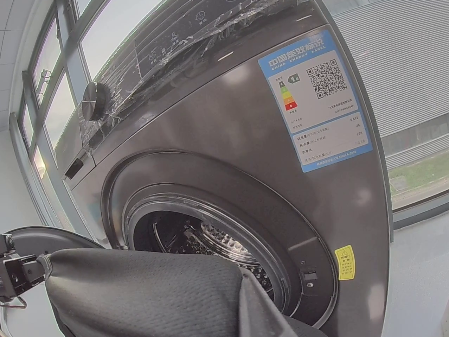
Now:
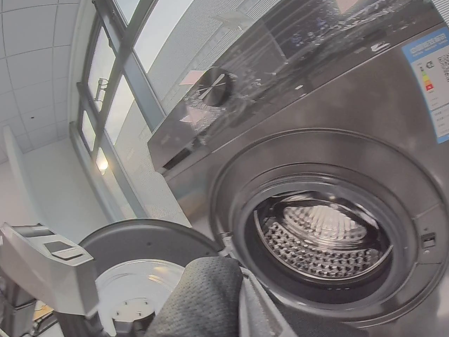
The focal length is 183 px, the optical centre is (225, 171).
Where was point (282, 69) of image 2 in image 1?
[137, 88]
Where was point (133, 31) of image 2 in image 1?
[83, 25]
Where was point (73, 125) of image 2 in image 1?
[14, 116]
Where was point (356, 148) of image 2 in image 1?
[210, 173]
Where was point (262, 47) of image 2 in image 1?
[128, 64]
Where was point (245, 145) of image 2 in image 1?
[119, 162]
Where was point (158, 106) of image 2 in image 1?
hidden
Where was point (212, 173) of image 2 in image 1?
[100, 186]
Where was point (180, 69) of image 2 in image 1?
hidden
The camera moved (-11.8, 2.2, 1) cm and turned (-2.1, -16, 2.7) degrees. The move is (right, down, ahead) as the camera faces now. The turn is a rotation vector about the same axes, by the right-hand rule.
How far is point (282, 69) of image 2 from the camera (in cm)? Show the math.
In image 1: (137, 88)
Lens distortion: too large to triangulate
Estimated depth: about 19.6 cm
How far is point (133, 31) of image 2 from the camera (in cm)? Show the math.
In image 1: (83, 25)
Lens distortion: too large to triangulate
Estimated depth: about 125.9 cm
